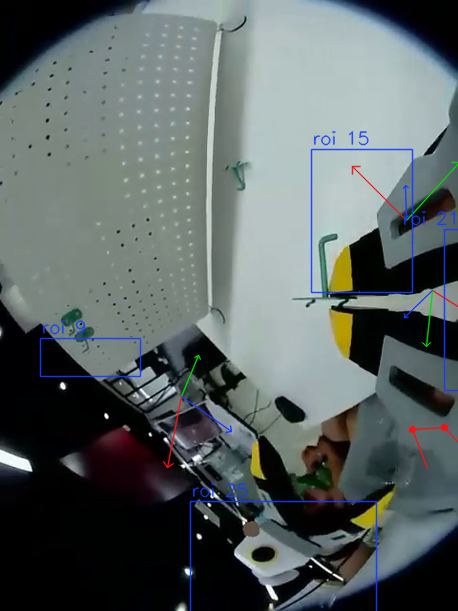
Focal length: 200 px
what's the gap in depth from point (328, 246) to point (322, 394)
13.9 centimetres.

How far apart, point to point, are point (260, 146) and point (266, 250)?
16.0 centimetres.

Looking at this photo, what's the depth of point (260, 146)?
21.0 centimetres.

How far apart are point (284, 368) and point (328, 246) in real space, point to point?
29.7 centimetres.

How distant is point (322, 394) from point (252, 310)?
23.5 centimetres.

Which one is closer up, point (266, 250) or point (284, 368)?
Point (266, 250).

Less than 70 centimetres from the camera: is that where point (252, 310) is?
Yes.

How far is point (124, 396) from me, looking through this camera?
468.6 centimetres.

